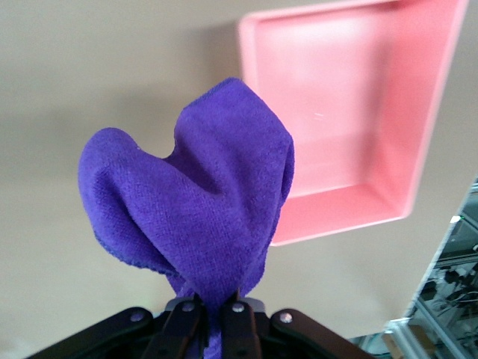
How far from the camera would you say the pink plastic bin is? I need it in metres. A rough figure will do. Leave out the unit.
0.45
